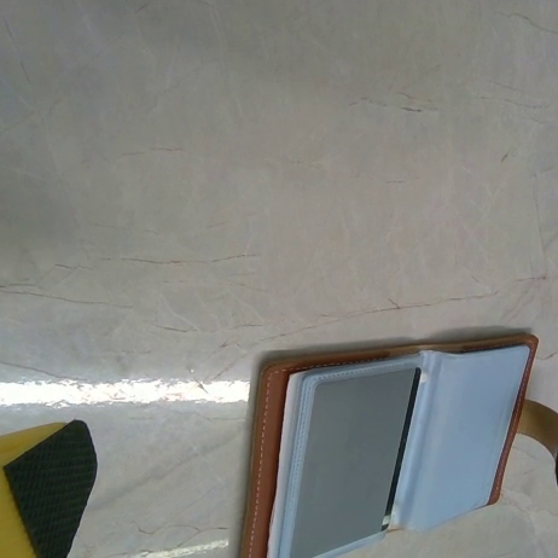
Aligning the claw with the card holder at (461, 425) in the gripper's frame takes 68 mm to the right and 96 mm down.
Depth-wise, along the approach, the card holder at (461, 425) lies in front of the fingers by 105 mm.
